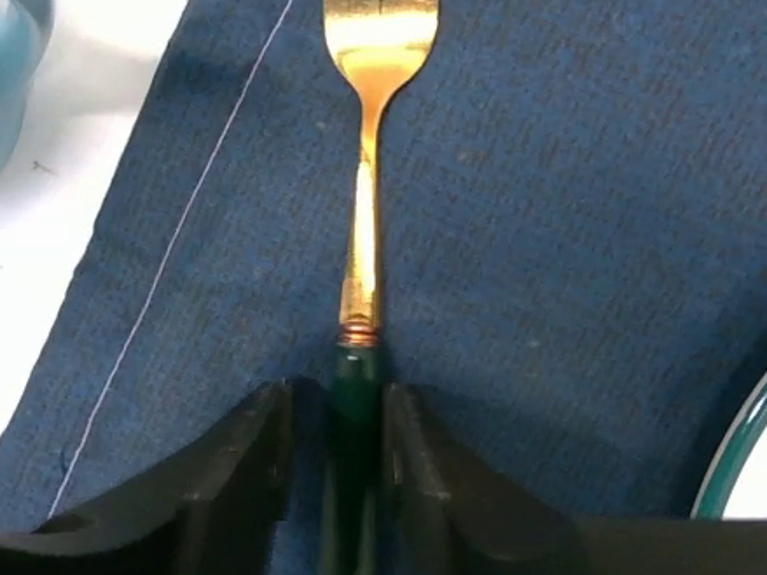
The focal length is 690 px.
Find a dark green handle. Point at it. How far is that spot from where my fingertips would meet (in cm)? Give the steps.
Where the fingertips would meet: pixel (336, 401), depth: about 14.9 cm
Dark green handle: pixel (350, 518), depth: about 14.4 cm
Forward = object depth - fingertip depth = 14.4 - 14.9 = -0.5 cm
Right of the fingertips: about 0.3 cm
Down from the fingertips: about 2.4 cm
Straight-line distance = sqrt(forward^2 + right^2 + down^2) = sqrt((-0.5)^2 + 0.3^2 + 2.4^2) = 2.5 cm
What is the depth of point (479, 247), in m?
0.142
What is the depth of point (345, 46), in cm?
14.0
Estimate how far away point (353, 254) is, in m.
0.145
